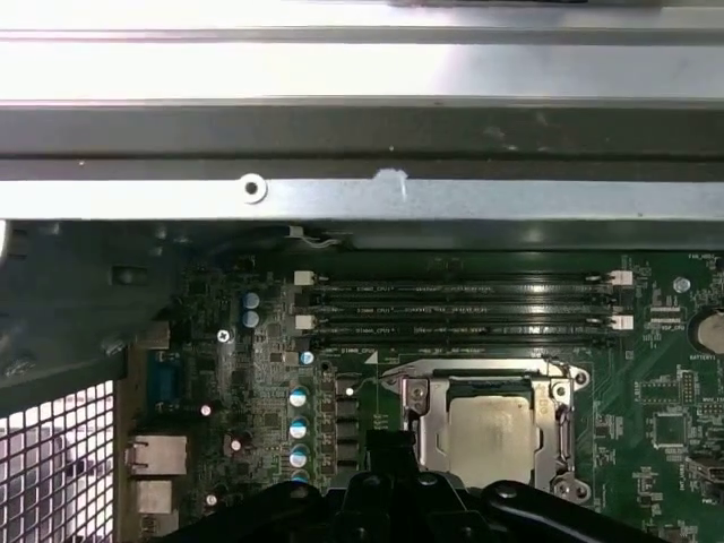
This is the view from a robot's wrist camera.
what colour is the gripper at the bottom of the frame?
It's black.
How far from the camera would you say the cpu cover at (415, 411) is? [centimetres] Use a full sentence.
Relative to the camera, the cpu cover at (415, 411) sits at a depth of 21.6 cm.
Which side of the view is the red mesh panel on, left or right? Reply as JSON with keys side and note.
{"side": "left", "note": "the mesh panel is dark, not red"}
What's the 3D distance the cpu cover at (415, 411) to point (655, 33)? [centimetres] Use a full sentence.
A straight line from the cpu cover at (415, 411) to point (655, 33) would be 25.0 cm long.
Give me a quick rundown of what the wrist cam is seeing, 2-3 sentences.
The camera looks down at a computer mainboard with a metal-lidded processor in its socket and a bank of memory slots beside it. Metal rails run across the top of the view, and a mesh panel shows at the lower left. Black gripper parts stick in from the bottom edge.
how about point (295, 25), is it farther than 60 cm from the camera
No
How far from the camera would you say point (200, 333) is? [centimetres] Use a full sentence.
The range from the camera to point (200, 333) is 22.1 cm.
